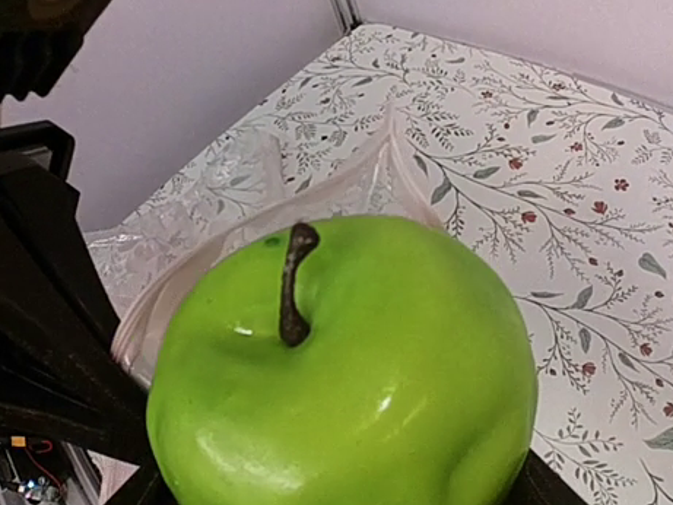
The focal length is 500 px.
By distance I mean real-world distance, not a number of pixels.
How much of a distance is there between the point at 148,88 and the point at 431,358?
2.213 ft

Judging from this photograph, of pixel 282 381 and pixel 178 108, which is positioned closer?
pixel 282 381

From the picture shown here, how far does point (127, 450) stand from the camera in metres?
0.11

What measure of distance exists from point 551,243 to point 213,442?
43.1 cm

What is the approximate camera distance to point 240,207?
1.942ft

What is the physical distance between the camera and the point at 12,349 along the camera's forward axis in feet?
0.39

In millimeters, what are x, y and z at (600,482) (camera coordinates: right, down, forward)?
(195, 173, 308)

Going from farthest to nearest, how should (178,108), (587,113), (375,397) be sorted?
(178,108), (587,113), (375,397)

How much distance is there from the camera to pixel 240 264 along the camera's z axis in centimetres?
9.1

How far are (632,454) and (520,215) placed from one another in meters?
0.25

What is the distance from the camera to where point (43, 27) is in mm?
84

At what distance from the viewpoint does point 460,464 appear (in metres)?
0.07

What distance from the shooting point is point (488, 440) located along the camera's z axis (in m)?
0.07

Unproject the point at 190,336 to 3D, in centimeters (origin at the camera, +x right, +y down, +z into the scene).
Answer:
(-2.6, 1.5, 8.5)

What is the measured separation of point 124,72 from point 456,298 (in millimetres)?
654

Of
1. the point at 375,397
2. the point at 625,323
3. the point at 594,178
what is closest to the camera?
the point at 375,397

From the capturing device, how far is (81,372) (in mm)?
98

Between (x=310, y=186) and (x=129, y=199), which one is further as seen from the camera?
(x=129, y=199)

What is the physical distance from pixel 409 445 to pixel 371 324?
0.060ft

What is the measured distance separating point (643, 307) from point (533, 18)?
0.40m

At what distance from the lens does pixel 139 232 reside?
2.046ft

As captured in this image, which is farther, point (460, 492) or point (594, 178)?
point (594, 178)

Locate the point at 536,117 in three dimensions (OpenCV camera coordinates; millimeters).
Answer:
(235, -155, 536)
